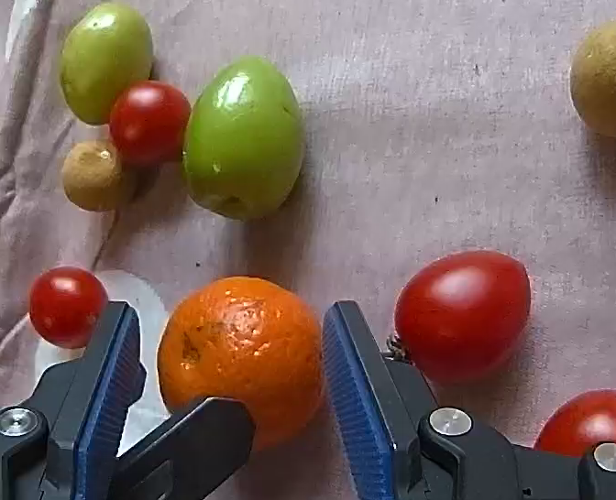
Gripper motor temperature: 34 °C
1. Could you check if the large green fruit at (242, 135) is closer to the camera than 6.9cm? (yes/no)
No
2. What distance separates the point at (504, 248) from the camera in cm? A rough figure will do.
Roughly 13cm
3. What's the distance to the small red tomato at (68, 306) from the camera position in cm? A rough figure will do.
Roughly 17cm
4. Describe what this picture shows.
A robot gripper with blue-lined fingers is positioned around an orange citrus fruit on a pale cloth, with red, green and tan fruits scattered nearby.
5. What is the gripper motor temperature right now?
The gripper motor temperature is 34 °C.
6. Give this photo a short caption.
Gripper reaching around an orange fruit
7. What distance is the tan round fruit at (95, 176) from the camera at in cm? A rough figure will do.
Roughly 18cm
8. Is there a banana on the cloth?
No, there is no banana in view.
